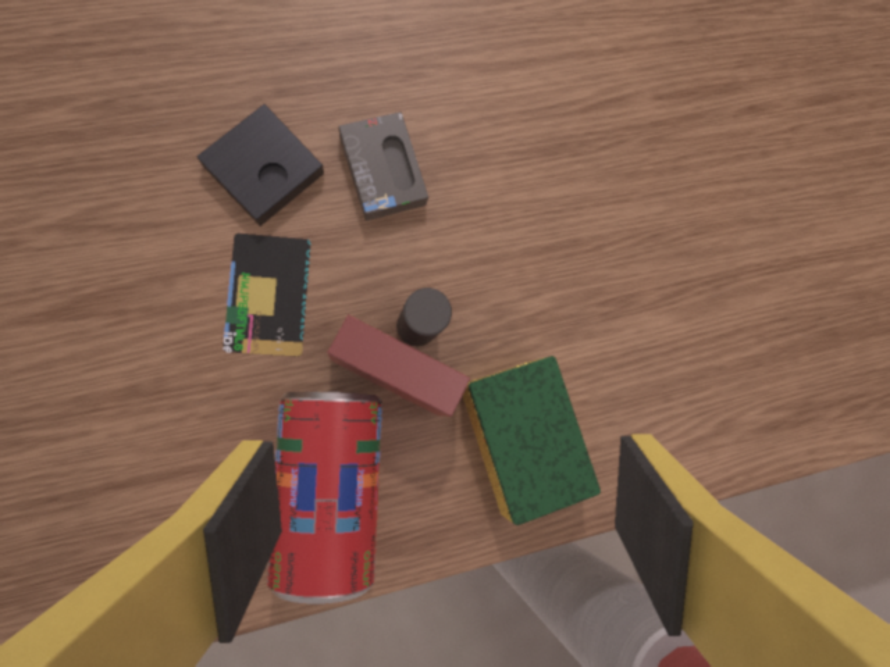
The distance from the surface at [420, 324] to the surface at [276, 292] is 121 millimeters.
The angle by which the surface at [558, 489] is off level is 0°.
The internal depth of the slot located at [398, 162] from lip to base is 8 millimeters.
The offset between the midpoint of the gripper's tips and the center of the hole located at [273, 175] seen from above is 194 millimeters.
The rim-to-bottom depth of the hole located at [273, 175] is 6 millimeters.
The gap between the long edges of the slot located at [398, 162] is 16 millimeters.
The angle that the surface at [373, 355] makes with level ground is 0°.
